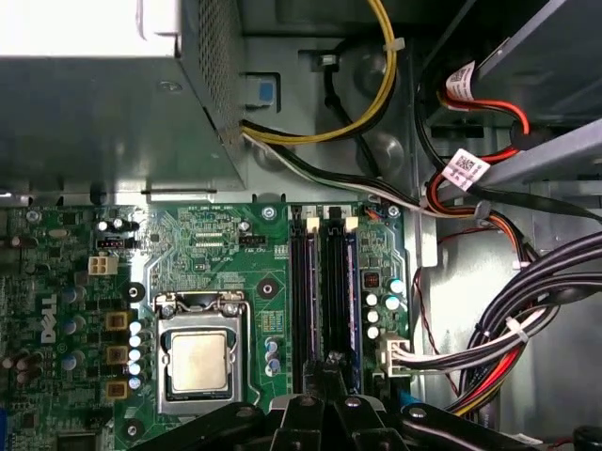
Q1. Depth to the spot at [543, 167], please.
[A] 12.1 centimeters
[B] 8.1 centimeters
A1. [A] 12.1 centimeters

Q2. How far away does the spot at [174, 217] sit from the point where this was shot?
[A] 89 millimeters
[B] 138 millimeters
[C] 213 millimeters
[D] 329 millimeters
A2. [C] 213 millimeters

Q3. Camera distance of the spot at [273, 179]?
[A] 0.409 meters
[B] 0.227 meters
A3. [B] 0.227 meters

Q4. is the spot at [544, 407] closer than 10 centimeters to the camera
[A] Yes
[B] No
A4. [B] No

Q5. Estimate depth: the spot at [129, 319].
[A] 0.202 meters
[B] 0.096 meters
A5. [A] 0.202 meters

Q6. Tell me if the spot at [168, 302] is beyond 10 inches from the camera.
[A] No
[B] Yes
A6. [A] No

